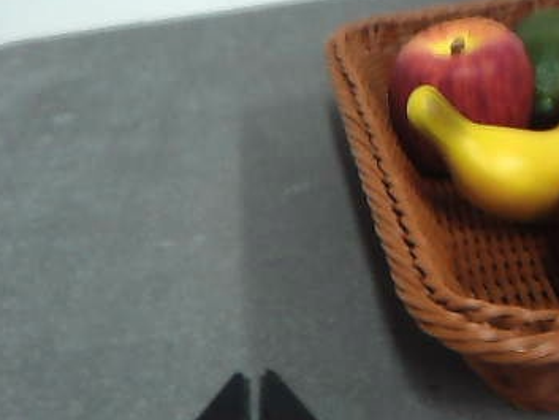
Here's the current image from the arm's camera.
Question: Where in the image do you see a red apple, and how far from the camera (in mm)? Write "absent" for anything that's not in the picture.
Answer: (464, 76), 331mm

Question: is there a brown wicker basket here
(Y/N)
Answer: Y

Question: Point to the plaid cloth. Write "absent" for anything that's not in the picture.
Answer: absent

Question: What's the depth to the spot at (414, 57)? [mm] Just the number.
Answer: 347

